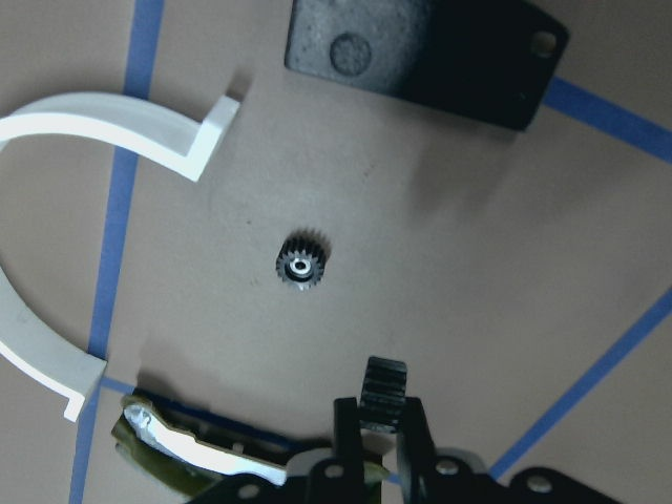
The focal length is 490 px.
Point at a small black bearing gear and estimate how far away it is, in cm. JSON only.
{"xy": [385, 379], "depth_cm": 15.1}
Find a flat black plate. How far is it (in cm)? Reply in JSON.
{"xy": [421, 54], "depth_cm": 15.4}
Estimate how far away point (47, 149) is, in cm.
19.6
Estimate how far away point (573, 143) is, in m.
0.18
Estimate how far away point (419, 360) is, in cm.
24.1
